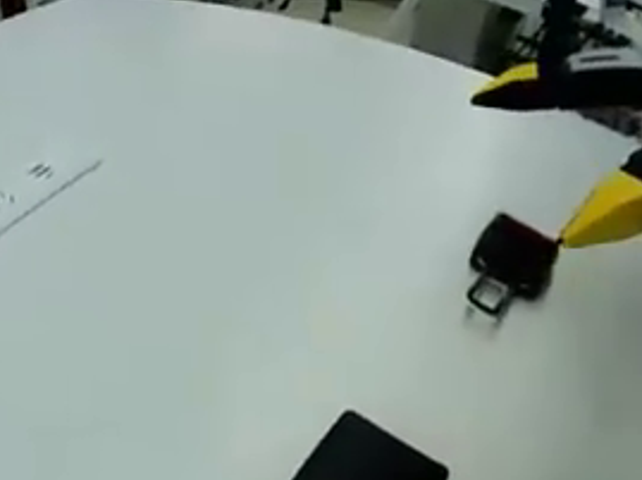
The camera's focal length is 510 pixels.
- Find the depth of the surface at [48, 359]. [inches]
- 9 in
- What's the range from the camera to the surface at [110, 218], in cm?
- 31 cm
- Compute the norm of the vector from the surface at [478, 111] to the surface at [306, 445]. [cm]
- 43 cm
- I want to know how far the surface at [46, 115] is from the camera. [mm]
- 420 mm
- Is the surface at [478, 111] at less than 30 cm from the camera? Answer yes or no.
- no
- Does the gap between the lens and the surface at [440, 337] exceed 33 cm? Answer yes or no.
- no
